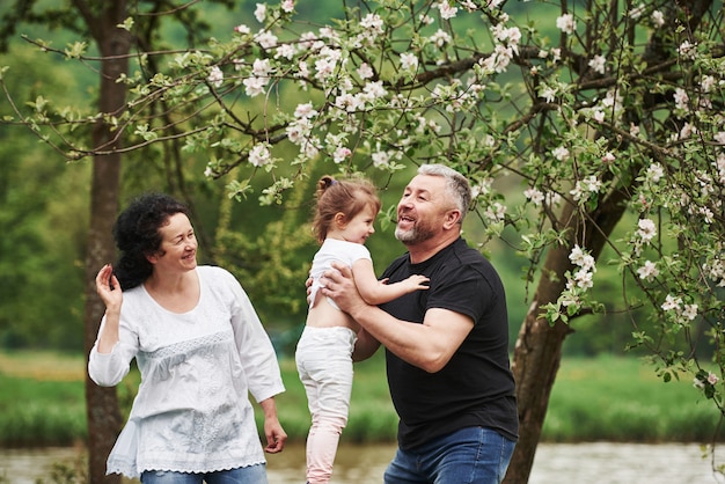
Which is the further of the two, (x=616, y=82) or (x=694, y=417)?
(x=694, y=417)

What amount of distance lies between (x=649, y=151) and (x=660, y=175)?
3.97 feet

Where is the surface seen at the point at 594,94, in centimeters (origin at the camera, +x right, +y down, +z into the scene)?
(131, -83, 1272)

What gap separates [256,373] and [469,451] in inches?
53.9

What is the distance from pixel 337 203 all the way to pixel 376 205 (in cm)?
17

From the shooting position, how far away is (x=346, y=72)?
10661mm

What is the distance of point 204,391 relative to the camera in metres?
8.64

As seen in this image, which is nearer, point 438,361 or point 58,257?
point 438,361

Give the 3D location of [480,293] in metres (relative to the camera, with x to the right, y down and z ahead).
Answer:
(0.42, 0.18, 7.99)

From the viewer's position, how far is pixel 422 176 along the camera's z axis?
8564mm

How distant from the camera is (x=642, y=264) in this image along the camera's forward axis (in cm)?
1040

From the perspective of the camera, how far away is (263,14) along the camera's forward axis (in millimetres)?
11289

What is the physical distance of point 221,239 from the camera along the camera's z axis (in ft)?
74.0

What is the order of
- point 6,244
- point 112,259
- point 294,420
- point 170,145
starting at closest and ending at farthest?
point 112,259
point 170,145
point 294,420
point 6,244

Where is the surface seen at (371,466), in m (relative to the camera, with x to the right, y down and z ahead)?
(0.13, 3.33, 33.56)

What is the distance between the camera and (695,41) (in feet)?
38.1

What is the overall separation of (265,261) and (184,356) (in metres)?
13.2

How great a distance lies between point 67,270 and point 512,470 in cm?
5076

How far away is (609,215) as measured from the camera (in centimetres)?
1398

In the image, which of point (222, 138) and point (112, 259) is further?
point (112, 259)

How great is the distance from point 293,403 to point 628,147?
3919 cm

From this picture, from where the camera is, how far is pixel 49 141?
10.7 meters

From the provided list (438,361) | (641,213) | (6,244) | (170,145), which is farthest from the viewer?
(6,244)
